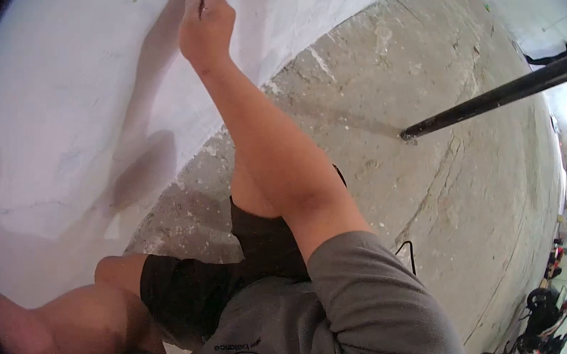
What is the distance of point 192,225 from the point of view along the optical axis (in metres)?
0.700

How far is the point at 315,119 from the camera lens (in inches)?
31.88

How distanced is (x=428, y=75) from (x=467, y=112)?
649 mm

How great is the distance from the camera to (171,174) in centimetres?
66.9

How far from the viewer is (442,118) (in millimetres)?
597

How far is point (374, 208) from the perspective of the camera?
0.804 metres

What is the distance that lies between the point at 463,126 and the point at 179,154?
1436mm

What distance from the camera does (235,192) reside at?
1.185 ft

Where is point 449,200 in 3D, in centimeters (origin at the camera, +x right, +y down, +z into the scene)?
(83.8, 11.4, 87.7)

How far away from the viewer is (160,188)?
65.4cm

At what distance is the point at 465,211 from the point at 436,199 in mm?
256

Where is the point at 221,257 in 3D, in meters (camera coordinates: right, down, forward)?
(-0.218, 0.281, 0.710)

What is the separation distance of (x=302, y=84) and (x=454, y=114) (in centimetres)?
58.2

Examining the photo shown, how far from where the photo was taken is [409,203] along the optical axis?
83.4 centimetres

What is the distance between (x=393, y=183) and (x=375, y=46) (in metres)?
0.702

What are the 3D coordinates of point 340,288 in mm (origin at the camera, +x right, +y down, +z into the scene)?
(51, 102, 177)

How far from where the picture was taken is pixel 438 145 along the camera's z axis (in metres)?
0.892

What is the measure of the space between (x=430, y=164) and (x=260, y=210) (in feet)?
3.007
